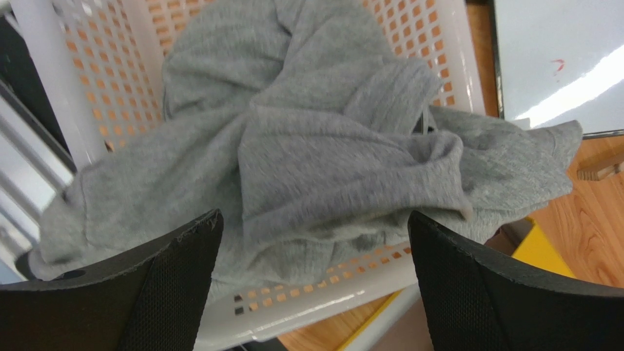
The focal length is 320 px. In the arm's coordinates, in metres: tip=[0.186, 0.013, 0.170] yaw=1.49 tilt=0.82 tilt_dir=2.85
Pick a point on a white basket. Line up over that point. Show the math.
White basket: pixel (98, 40)
Going straight down, the gripper lands at: (314, 218)
Gap right in the image ≈ -0.131 m
Gap up in the image ≈ 0.107 m
Image right, in the arm's axes = (cos(yaw), sin(yaw)) = (cos(1.49), sin(1.49)) = (0.081, 0.997)
Image up, in the arm's axes = (-sin(yaw), cos(yaw)) = (-0.997, 0.081)
Move = gap right * image right + gap up * image up = -0.131 * (0.081, 0.997) + 0.107 * (-0.997, 0.081) = (-0.117, -0.122) m
Target = tip + move = (0.186, 0.013) + (-0.117, -0.122) = (0.069, -0.109) m
Length of the move = sqrt((-0.117)^2 + (-0.122)^2) = 0.169 m
Lined up to begin with (within 0.02 m)? 0.169 >= 0.02, so no
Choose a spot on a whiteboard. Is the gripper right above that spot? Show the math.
Whiteboard: pixel (559, 35)
Going straight down, the gripper lands at: (314, 218)
Gap right in the image ≈ 0.256 m
Gap up in the image ≈ 0.142 m
Image right, in the arm's axes = (cos(yaw), sin(yaw)) = (cos(1.49), sin(1.49)) = (0.081, 0.997)
Image up, in the arm's axes = (-sin(yaw), cos(yaw)) = (-0.997, 0.081)
Move = gap right * image right + gap up * image up = 0.256 * (0.081, 0.997) + 0.142 * (-0.997, 0.081) = (-0.121, 0.267) m
Target = tip + move = (0.186, 0.013) + (-0.121, 0.267) = (0.065, 0.280) m
Length of the move = sqrt((-0.121)^2 + 0.267^2) = 0.293 m
Lined up (within 0.02 m)? 0.293 >= 0.02, so no
